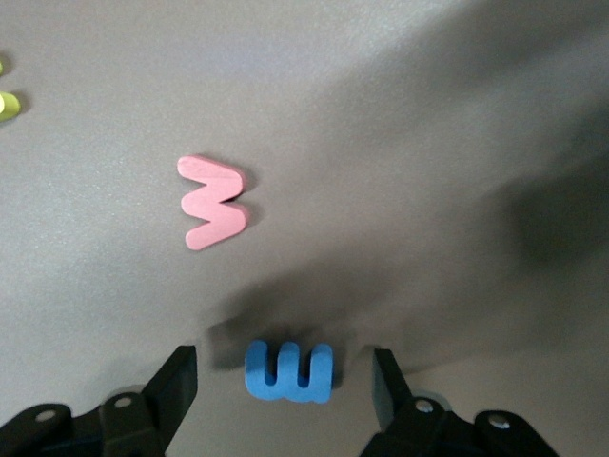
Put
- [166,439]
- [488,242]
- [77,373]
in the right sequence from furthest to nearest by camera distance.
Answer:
1. [77,373]
2. [488,242]
3. [166,439]

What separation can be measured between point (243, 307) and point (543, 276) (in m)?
0.122

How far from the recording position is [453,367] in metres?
0.156

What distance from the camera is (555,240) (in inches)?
5.58

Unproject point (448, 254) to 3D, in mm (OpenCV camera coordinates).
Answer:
(56, 9, 145)

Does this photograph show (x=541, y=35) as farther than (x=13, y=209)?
No

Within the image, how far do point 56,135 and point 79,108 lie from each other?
1.5 centimetres

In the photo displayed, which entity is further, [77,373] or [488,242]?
[77,373]

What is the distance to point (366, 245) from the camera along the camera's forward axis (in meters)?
0.145

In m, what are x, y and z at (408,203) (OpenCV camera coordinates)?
(0.039, -0.011, 0.141)

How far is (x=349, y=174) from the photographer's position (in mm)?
140

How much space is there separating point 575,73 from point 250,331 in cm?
15.6

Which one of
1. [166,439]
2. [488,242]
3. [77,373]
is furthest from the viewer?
[77,373]

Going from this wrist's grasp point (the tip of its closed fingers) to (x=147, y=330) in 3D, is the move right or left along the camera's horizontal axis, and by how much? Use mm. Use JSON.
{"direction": "left", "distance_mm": 58}

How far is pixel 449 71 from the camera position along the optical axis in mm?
130

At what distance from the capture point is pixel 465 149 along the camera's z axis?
0.445ft

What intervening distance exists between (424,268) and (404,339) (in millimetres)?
32

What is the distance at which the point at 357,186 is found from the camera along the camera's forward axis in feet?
0.461

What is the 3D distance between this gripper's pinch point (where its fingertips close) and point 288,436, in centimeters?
3.1

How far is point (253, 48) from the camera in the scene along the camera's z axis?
0.429ft

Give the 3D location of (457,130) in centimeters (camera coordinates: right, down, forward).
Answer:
(5.5, -3.7, 13.4)

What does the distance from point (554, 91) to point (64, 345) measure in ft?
0.727

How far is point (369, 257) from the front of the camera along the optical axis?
14.7 centimetres

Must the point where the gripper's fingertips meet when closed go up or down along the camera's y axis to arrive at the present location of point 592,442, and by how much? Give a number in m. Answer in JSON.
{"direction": "down", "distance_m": 0.029}

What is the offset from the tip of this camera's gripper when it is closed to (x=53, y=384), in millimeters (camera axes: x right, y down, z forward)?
(-105, 7, 2)

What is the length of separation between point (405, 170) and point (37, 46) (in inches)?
5.62

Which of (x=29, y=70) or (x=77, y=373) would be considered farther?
(x=77, y=373)
